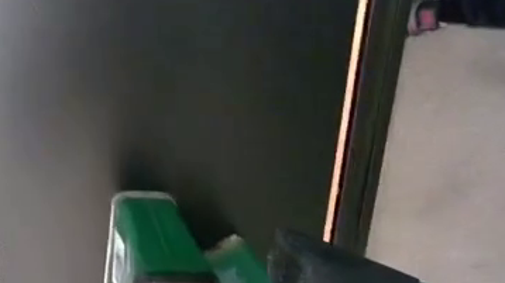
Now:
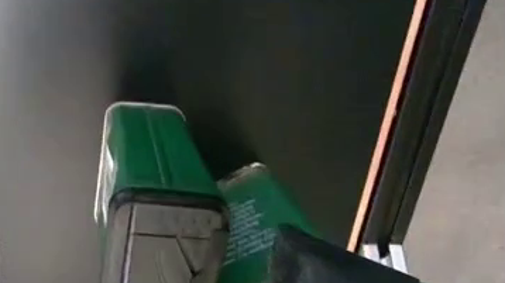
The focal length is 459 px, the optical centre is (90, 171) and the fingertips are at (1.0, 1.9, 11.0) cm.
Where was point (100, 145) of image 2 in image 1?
[108, 228]
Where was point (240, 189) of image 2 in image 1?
[223, 258]
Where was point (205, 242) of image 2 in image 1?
out of view
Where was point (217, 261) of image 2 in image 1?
out of view
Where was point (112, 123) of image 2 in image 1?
[119, 211]
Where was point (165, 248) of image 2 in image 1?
out of view
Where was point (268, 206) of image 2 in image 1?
[247, 274]
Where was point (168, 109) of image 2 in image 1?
[162, 196]
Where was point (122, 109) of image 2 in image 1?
[128, 201]
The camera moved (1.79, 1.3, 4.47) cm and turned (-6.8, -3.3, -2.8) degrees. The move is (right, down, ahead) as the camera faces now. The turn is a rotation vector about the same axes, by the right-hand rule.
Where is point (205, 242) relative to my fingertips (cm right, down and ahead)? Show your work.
Match in image 1: out of view, so can't triangulate
Estimated depth ≈ 12.1 cm
Right of the camera = (x - centre x) × depth / focal length = (205 - 90) × 12.1 / 459 = 3.0 cm
Down from the camera = (y - centre y) × depth / focal length = (242 - 171) × 12.1 / 459 = 1.9 cm
Offset = (right, down, depth) - fingertips = (3.0, 1.9, 12.1) - (1.0, 1.9, 11.0) = (2.0, 0.0, 1.1) cm
If I closed now, would that point be between the fingertips? maybe
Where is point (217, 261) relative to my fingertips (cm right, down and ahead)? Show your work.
Match in image 1: out of view, so can't triangulate
Estimated depth ≈ 12.4 cm
Right of the camera = (x - centre x) × depth / focal length = (217 - 90) × 12.4 / 459 = 3.4 cm
Down from the camera = (y - centre y) × depth / focal length = (261 - 171) × 12.4 / 459 = 2.4 cm
Offset = (right, down, depth) - fingertips = (3.4, 2.4, 12.4) - (1.0, 1.9, 11.0) = (2.4, 0.5, 1.4) cm
If I closed now, would that point be between the fingertips? maybe
